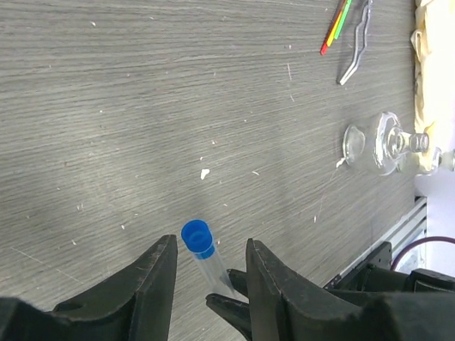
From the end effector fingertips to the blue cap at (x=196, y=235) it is 0.007 meters.
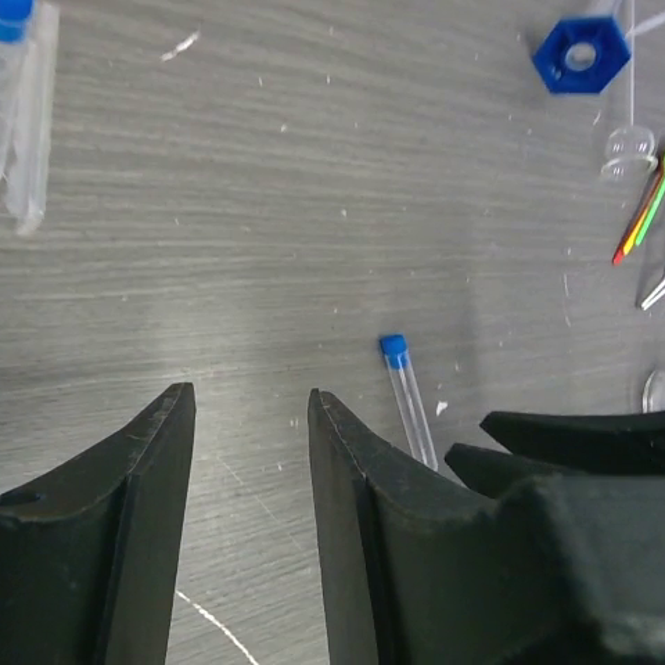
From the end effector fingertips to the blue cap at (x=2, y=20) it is 0.116 meters.
